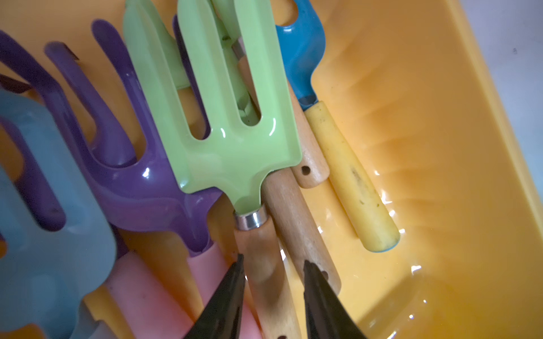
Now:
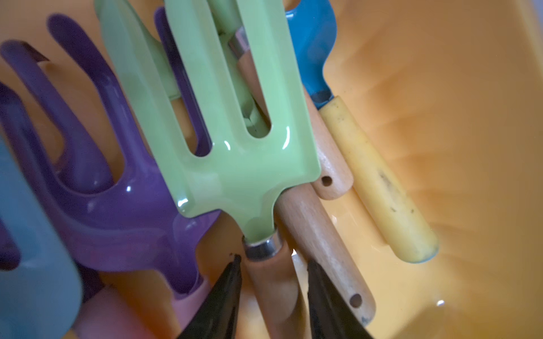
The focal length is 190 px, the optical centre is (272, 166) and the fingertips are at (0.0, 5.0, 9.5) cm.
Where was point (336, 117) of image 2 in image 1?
[318, 119]
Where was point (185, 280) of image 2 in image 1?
[198, 242]
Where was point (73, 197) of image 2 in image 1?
[103, 168]
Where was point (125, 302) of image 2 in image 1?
[146, 266]
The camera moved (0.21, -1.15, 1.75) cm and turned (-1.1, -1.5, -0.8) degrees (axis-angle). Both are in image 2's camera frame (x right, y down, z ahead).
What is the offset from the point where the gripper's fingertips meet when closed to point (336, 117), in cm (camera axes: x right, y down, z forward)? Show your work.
Match in image 1: (318, 119)
Lens distortion: small, but non-square pixels can throw off triangulation
Depth by eye ≈ 10.3 cm
Right of the camera ≈ 3.5 cm
Down from the camera ≈ -2.5 cm
From the fingertips = (right, down, depth) − fingertips = (3.5, -2.5, 10.3) − (0.0, 5.0, 9.5) = (3.5, -7.5, 0.8) cm
If I closed now, would that point be between the fingertips? no
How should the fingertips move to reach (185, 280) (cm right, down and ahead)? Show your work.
Match in image 1: (198, 242)
Lens distortion: small
With the camera's turn undone = (198, 242) rotated by (1.1, 1.5, 0.8) degrees = (203, 236)
Disparity in y = 236 − 280 = -44 px
Pixels from centre = 236 − 166 = 70 px
Depth = (focal length × move down − pixels from centre × move ahead) ÷ disparity = (190 × (-1.15) − 70 × 1.75) ÷ (-44) = (-218.5 − 122.5) ÷ (-44) = -341 ÷ (-44) = 7.8 cm
Right of the camera ≈ -3.5 cm
Down from the camera ≈ 4.4 cm
From the fingertips = (right, down, depth) − fingertips = (-3.5, 4.4, 7.8) − (0.0, 5.0, 9.5) = (-3.5, -0.6, -1.7) cm
If I closed now, would that point be between the fingertips? maybe
